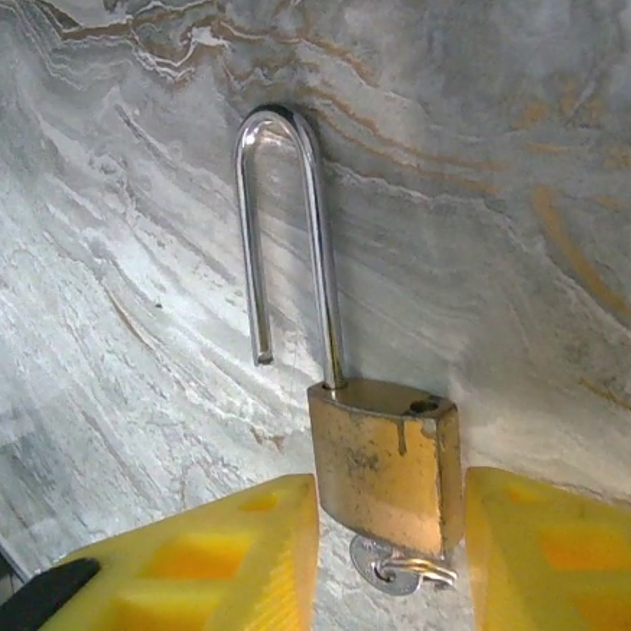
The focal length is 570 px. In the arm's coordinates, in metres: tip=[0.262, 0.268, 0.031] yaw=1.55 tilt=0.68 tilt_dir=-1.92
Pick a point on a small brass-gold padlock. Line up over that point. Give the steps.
Small brass-gold padlock: pixel (384, 458)
Spot straight below the gripper: (411, 483)
Error right in the image ≈ -0.006 m
Error up in the image ≈ 0.003 m
Image right, in the arm's axes = (cos(yaw), sin(yaw)) = (cos(1.55), sin(1.55)) = (0.021, 1.000)
Image up, in the arm's axes = (-sin(yaw), cos(yaw)) = (-1.000, 0.021)
Move = error right · image right + error up · image up = -0.006 · (0.021, 1.000) + 0.003 · (-1.000, 0.021) = (-0.003, -0.006) m
Target = tip + move = (0.262, 0.268) + (-0.003, -0.006) = (0.259, 0.262) m
Length of the move = √((-0.003)² + (-0.006)²) = 0.007 m
Lined up before moving (within 0.02 m)? 0.007 < 0.02, so yes
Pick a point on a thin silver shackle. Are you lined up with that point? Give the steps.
Thin silver shackle: pixel (316, 212)
Spot straight below the gripper: (411, 483)
Error right in the image ≈ -0.026 m
Error up in the image ≈ 0.045 m
Image right, in the arm's axes = (cos(yaw), sin(yaw)) = (cos(1.55), sin(1.55)) = (0.021, 1.000)
Image up, in the arm's axes = (-sin(yaw), cos(yaw)) = (-1.000, 0.021)
Move = error right · image right + error up · image up = -0.026 · (0.021, 1.000) + 0.045 · (-1.000, 0.021) = (-0.046, -0.025) m
Target = tip + move = (0.262, 0.268) + (-0.046, -0.025) = (0.216, 0.243) m
Length of the move = √((-0.046)² + (-0.025)²) = 0.052 m
Lined up (within 0.02 m)? 0.052 ≥ 0.02, so no
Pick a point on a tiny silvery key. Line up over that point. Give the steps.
Tiny silvery key: pixel (381, 568)
Spot straight below the gripper: (411, 483)
Error right in the image ≈ -0.014 m
Error up in the image ≈ -0.029 m
Image right, in the arm's axes = (cos(yaw), sin(yaw)) = (cos(1.55), sin(1.55)) = (0.021, 1.000)
Image up, in the arm's axes = (-sin(yaw), cos(yaw)) = (-1.000, 0.021)
Move = error right · image right + error up · image up = -0.014 · (0.021, 1.000) + (-0.029) · (-1.000, 0.021) = (0.029, -0.015) m
Target = tip + move = (0.262, 0.268) + (0.029, -0.015) = (0.291, 0.253) m
Length of the move = √(0.029² + (-0.015)²) = 0.033 m
Lined up before moving (within 0.02 m)? 0.033 ≥ 0.02, so no
